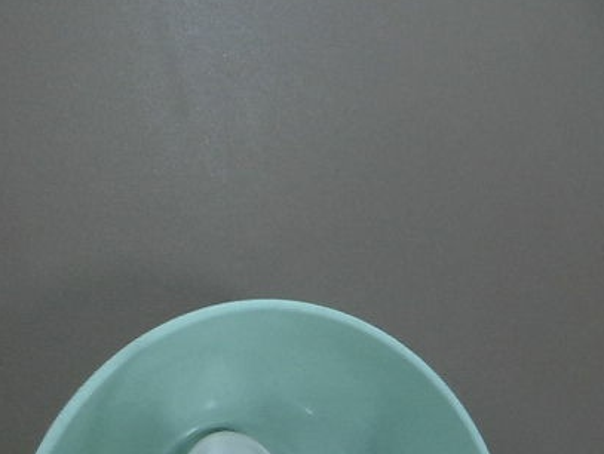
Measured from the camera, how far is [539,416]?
27.2cm

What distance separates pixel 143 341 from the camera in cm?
17.6

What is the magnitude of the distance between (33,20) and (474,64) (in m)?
0.189

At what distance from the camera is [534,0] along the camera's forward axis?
1.137 feet

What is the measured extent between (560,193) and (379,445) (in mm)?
155

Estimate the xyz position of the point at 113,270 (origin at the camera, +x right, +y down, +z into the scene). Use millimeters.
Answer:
(-65, 15, 236)

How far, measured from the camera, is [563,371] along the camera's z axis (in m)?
0.283

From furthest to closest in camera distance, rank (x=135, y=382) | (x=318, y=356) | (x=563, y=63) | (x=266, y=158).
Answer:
1. (x=563, y=63)
2. (x=266, y=158)
3. (x=318, y=356)
4. (x=135, y=382)

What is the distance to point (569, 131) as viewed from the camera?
326mm

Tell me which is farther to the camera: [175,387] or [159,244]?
[159,244]

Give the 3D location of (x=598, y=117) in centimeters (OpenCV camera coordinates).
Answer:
(13.8, -5.1, 33.5)

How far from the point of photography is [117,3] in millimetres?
270

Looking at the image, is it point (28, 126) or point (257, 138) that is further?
point (257, 138)

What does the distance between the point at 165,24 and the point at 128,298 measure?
113mm

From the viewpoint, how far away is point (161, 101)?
0.861 feet

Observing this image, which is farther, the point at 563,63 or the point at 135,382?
the point at 563,63

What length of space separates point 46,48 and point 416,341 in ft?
0.582

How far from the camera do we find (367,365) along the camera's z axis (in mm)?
205

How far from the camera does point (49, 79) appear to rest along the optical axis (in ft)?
0.823

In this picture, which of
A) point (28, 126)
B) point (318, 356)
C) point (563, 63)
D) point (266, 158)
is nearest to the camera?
point (318, 356)

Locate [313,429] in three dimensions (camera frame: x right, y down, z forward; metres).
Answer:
(0.004, 0.067, 0.225)

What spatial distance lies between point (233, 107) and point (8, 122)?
0.275ft

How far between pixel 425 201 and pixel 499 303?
0.167ft
